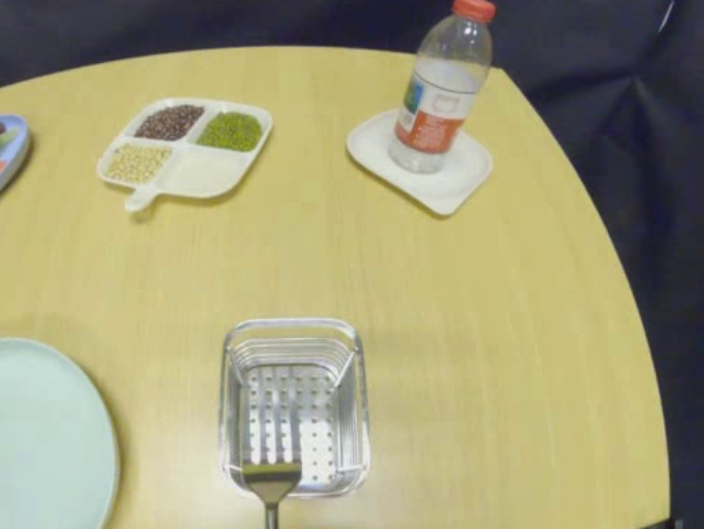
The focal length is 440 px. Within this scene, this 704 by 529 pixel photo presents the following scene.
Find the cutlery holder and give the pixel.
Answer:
[301, 399]

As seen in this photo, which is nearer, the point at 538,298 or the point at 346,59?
the point at 538,298

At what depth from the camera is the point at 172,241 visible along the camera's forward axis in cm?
37.8

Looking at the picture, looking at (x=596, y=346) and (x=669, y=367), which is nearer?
(x=596, y=346)

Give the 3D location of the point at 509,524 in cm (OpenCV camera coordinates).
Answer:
(13.2, 21.6, 26.8)

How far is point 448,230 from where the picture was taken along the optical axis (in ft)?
1.393

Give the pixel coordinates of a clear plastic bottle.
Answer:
[443, 83]

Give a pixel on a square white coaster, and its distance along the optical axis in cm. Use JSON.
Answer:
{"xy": [453, 184], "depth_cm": 44.5}

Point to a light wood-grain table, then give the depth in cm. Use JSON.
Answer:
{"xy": [471, 318], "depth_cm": 37.0}

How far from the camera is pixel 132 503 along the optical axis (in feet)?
0.789

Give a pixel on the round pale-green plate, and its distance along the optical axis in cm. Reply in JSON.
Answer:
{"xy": [45, 455], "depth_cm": 24.3}

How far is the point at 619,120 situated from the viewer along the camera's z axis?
31.48 inches

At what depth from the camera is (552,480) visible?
0.293 m

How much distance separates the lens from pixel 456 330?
36.0cm

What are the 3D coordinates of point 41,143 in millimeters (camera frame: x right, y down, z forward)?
(-378, -206, 447)

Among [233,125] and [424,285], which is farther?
[233,125]

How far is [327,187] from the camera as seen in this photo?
437mm

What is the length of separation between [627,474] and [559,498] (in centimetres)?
8.8

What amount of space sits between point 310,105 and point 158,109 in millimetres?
183

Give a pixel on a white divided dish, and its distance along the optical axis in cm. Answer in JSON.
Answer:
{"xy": [183, 147], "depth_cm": 42.6}

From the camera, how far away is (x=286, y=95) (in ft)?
1.740

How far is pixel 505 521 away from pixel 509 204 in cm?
35.6

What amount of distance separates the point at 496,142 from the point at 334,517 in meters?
0.505
